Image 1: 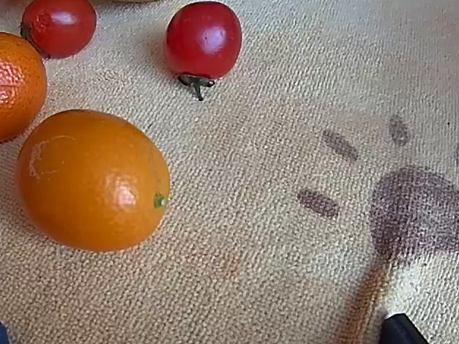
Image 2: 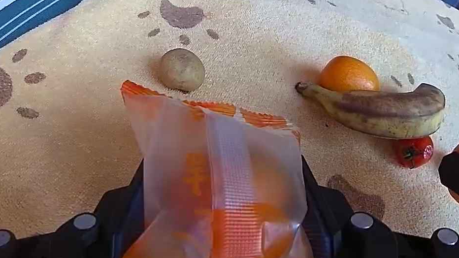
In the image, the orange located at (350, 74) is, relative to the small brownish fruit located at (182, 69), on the right.
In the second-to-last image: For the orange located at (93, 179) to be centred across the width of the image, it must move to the right.
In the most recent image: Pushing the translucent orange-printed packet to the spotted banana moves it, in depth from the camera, farther
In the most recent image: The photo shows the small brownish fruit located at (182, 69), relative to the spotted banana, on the left.
